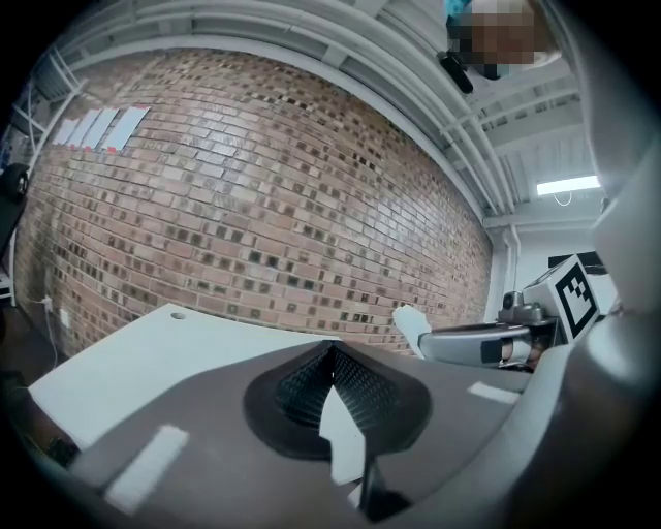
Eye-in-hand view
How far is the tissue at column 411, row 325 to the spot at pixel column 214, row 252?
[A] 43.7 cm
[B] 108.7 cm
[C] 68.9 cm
C

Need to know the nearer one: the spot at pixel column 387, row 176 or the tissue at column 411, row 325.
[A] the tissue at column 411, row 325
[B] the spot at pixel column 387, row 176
A

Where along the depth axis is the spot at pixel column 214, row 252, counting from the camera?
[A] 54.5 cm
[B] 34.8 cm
A

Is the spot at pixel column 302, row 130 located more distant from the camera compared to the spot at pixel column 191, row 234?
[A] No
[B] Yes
B

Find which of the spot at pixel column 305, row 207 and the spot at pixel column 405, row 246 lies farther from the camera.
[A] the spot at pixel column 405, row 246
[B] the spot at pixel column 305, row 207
A

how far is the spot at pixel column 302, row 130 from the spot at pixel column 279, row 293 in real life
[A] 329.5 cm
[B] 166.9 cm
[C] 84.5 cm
C

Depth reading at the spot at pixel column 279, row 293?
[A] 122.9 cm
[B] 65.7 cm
B

